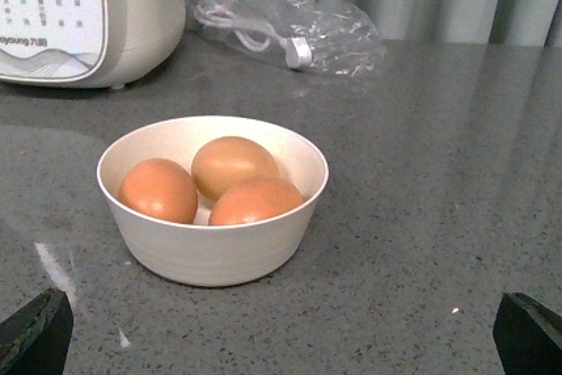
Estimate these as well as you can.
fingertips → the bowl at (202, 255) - 13.8 cm
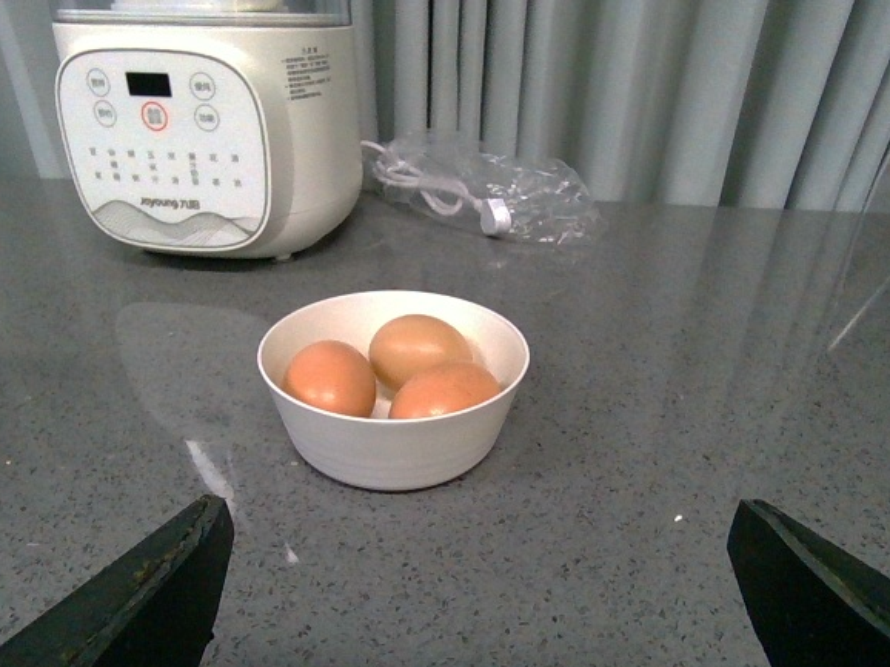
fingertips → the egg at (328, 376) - 17.1 cm
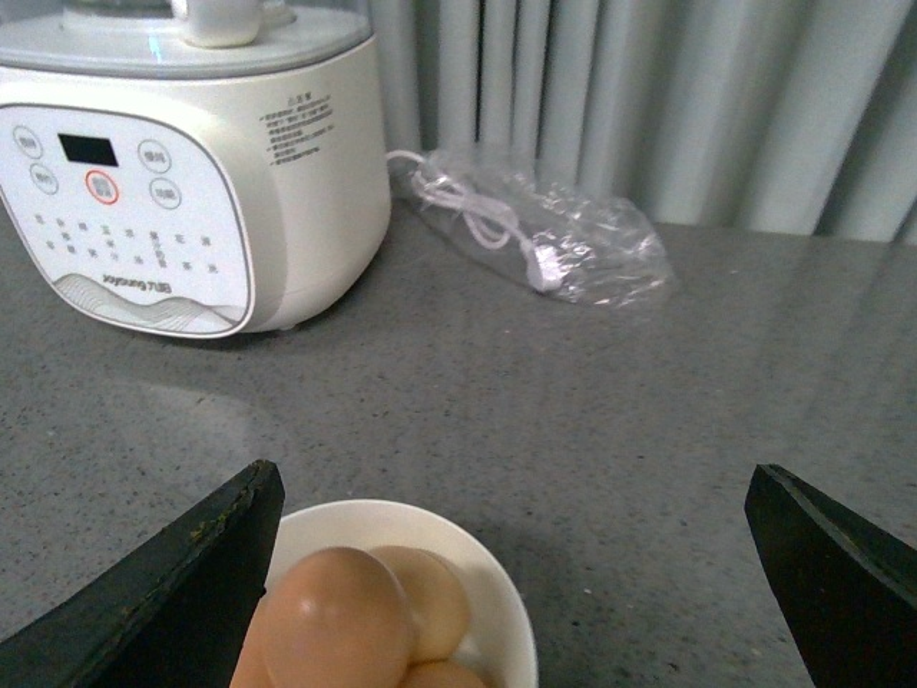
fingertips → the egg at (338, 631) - 8.1 cm
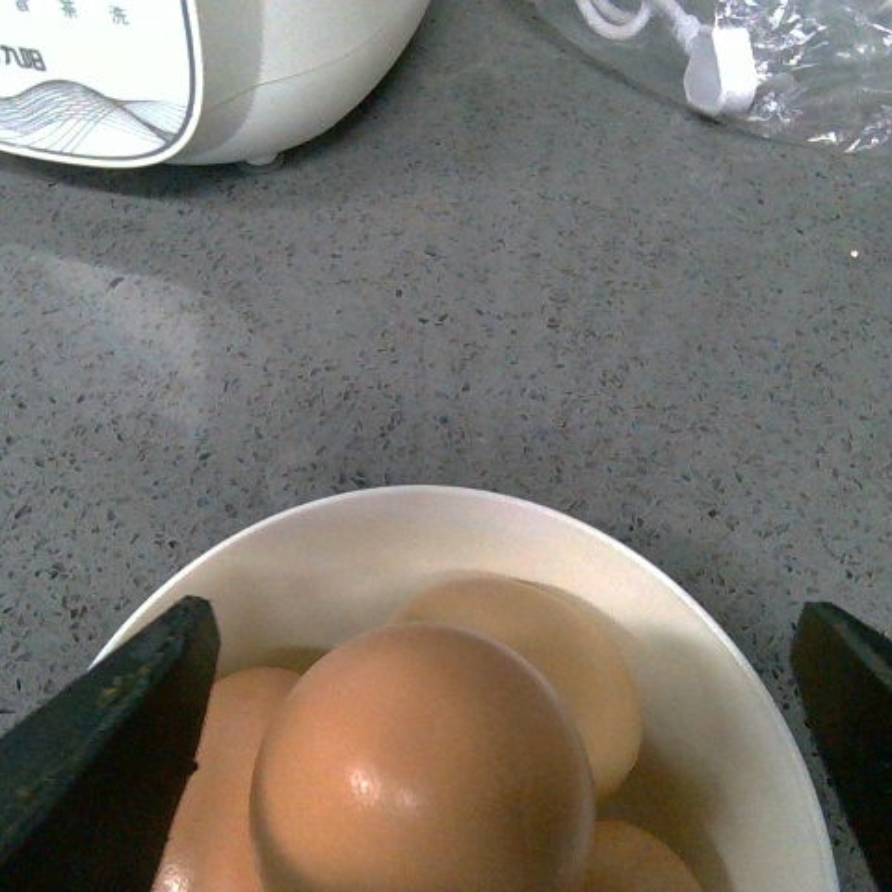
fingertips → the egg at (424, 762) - 2.9 cm
